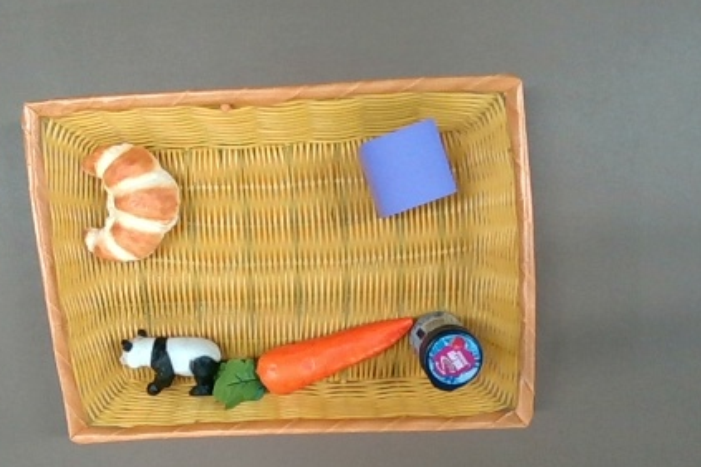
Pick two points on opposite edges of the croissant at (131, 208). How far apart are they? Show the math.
Real span ≈ 9.6 cm
Opposite edges: (130, 144), (133, 260)
Apparent span = √((133 - 130)² + (260 - 144)²) = 116 px
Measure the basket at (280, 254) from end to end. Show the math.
Real span ≈ 39.6 cm
Opposite edges: (42, 272), (532, 249)
Apparent span = √((532 - 42)² + (272 - 249)²) = 491 px
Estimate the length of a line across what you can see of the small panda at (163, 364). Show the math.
Real span ≈ 8.7 cm
Opposite edges: (121, 359), (216, 372)
Apparent span = √((216 - 121)² + (372 - 359)²) = 96 px
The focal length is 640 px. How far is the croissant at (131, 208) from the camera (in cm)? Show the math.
Distance from the camera = focal length × real span / apparent span = 640 × 9.6 / 116 = 53.0 cm
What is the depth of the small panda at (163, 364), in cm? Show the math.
Distance from the camera = focal length × real span / apparent span = 640 × 8.7 / 96 = 58.0 cm
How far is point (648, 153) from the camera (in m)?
0.560
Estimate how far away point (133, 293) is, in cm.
58.6
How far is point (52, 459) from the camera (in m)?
0.619
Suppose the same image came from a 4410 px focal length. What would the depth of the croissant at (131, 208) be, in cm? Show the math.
Distance from the camera = focal length × real span / apparent span = 4410 × 9.6 / 116 = 365.0 cm
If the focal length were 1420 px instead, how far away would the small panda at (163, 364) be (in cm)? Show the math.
Distance from the camera = focal length × real span / apparent span = 1420 × 8.7 / 96 = 128.7 cm
